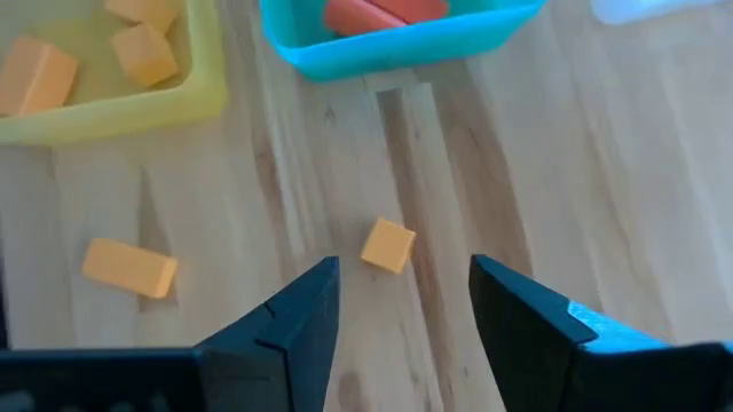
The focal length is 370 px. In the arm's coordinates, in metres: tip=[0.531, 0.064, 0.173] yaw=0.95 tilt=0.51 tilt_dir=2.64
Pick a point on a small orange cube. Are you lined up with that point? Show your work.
Small orange cube: pixel (388, 246)
Spot straight below the gripper: (402, 264)
Error right in the image ≈ -0.010 m
Error up in the image ≈ 0.012 m
Image right, in the arm's axes = (cos(yaw), sin(yaw)) = (cos(0.95), sin(0.95)) = (0.582, 0.813)
Image up, in the arm's axes = (-sin(yaw), cos(yaw)) = (-0.813, 0.582)
Move = error right × image right + error up × image up = -0.010 × (0.582, 0.813) + 0.012 × (-0.813, 0.582) = (-0.016, -0.001) m
New position = tip + move = (0.531, 0.064) + (-0.016, -0.001) = (0.515, 0.063) m
Length of the move = √((-0.016)² + (-0.001)²) = 0.016 m
Lined up (within 0.02 m)? 0.016 < 0.02, so yes
